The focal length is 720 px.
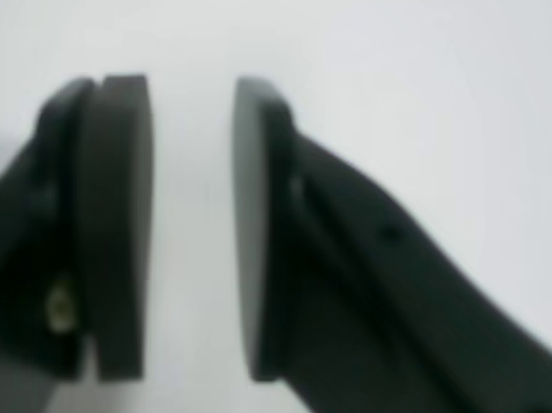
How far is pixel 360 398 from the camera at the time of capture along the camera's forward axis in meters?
0.080

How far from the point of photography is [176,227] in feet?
0.499

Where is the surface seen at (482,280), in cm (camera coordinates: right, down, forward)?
(4.5, 1.6, 16.6)

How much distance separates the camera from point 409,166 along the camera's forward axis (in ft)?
0.558

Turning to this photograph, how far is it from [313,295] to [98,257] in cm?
2.7

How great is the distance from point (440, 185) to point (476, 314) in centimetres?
10.1

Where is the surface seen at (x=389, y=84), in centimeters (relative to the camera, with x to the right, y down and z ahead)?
(2.6, -3.0, 17.5)

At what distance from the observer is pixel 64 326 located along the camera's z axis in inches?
3.75

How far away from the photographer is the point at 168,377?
0.469 feet

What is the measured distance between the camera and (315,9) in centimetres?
17.6

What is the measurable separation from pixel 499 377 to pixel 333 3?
13.0 cm

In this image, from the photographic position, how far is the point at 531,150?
17.9 cm

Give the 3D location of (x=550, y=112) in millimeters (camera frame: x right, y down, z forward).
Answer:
(66, -23, 183)

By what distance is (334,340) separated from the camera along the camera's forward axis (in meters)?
0.085

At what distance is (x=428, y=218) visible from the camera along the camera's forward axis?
0.168 m
